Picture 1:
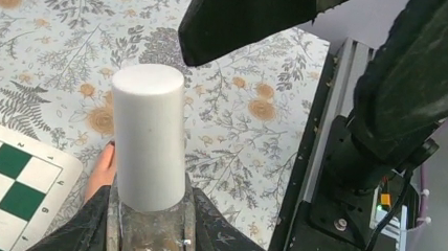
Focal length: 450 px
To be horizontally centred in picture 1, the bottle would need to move right.
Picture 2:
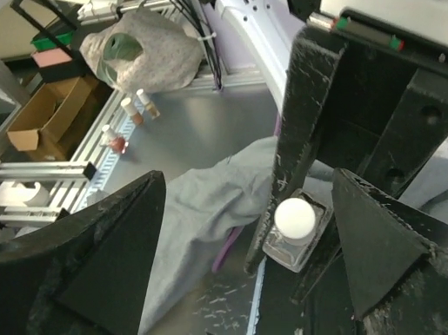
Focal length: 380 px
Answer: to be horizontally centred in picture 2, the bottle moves right.
